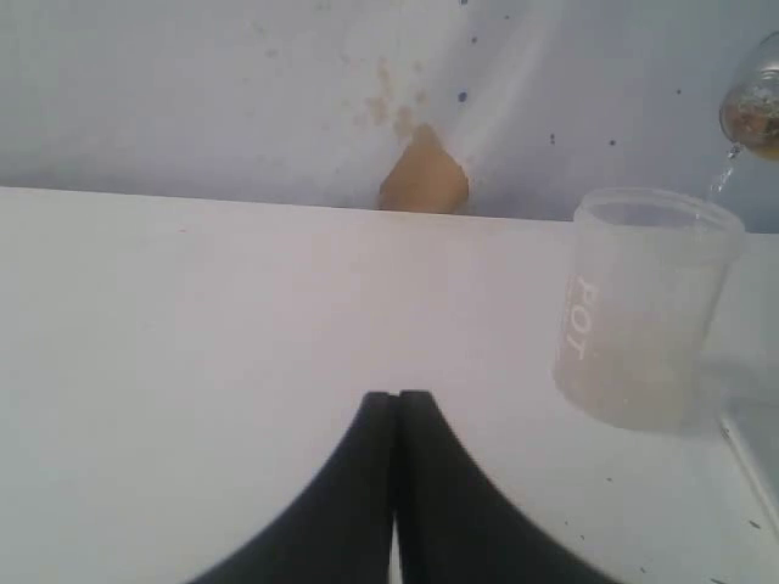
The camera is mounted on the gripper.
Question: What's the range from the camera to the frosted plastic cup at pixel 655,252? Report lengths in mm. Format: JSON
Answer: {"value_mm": 341}

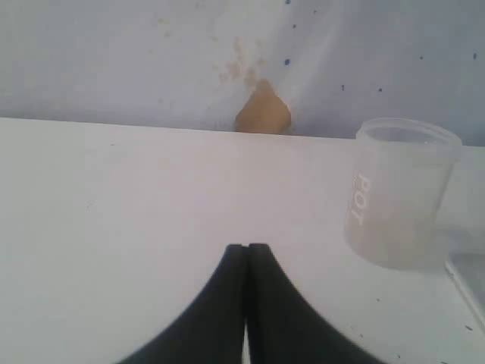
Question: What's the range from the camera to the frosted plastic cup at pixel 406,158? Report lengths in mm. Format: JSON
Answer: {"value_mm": 342}

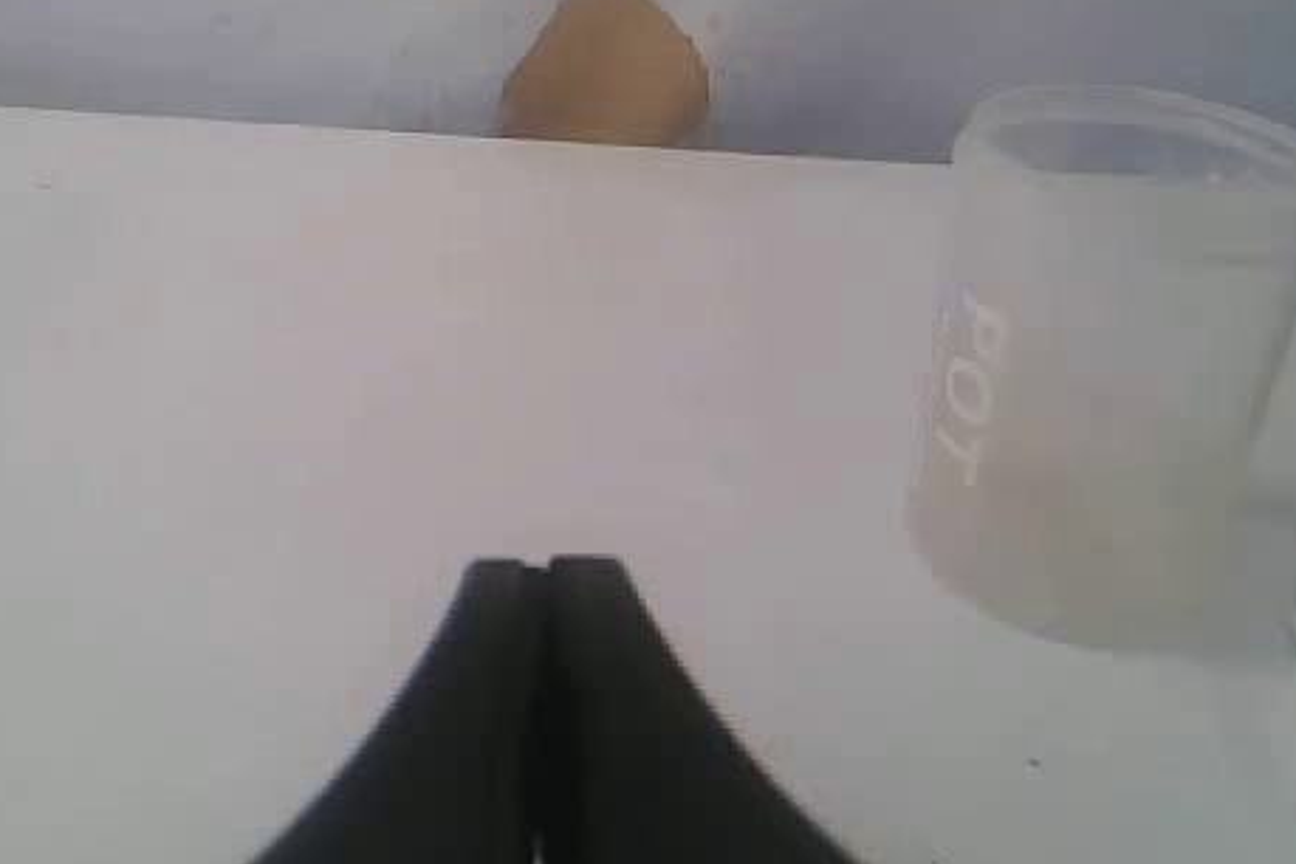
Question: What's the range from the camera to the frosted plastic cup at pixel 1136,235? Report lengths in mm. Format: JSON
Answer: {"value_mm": 340}

